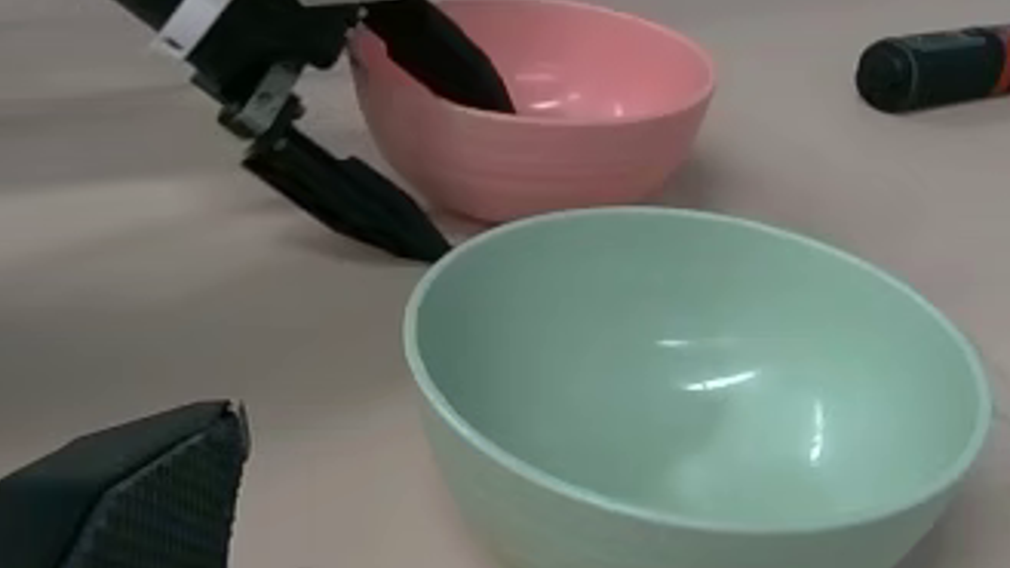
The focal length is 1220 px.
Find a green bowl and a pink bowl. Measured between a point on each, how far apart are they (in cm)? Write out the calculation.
Green bowl: at (698, 422), depth ≈ 32.4 cm
Pink bowl: at (609, 90), depth ≈ 48.3 cm
Offset in the image plane ≈ 11.7 cm
Depth offset = 48.3 − 32.4 = 15.9 cm
Distance = √(offset in the image plane² + depth offset²) = √(11.7² + 15.9²) = 19.7 cm
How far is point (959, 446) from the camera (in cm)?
26.3
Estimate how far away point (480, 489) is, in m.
0.25
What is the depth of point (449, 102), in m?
0.38
